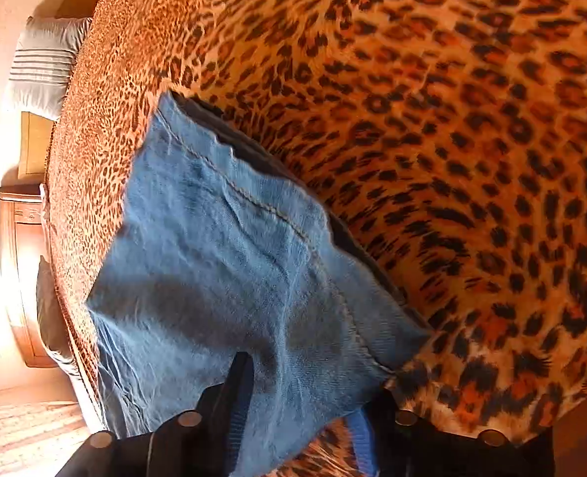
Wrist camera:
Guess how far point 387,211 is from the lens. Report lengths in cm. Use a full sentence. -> Looking through the camera, point 387,211 is about 12.0 cm away.
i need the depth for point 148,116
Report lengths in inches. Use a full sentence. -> The distance between the lens and point 148,116 is 10.5 in.
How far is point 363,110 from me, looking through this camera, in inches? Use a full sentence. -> Point 363,110 sits 5.0 in from the camera.
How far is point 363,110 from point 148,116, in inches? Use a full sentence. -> Going straight from point 363,110 to point 148,116 covers 9.2 in.
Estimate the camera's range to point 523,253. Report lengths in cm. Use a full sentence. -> Seen from the camera, point 523,253 lies at a depth of 8.6 cm.
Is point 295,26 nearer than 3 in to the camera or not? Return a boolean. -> False
